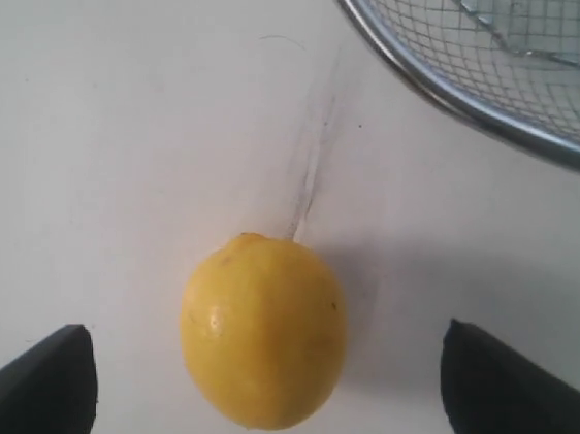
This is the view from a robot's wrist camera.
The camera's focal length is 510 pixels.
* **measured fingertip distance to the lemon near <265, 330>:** 1.2 in
